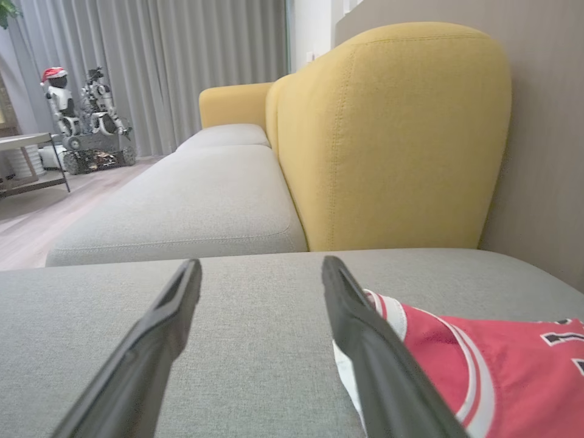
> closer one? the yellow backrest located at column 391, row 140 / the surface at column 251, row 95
The yellow backrest located at column 391, row 140.
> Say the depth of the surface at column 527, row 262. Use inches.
I'd estimate 18.3 inches.
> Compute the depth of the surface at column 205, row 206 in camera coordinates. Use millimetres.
The depth is 674 millimetres.
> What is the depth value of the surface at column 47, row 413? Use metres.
It's about 0.189 metres away.
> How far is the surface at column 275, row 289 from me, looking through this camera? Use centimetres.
Depth: 34.0 centimetres.
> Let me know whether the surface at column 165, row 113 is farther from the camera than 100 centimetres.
Yes.
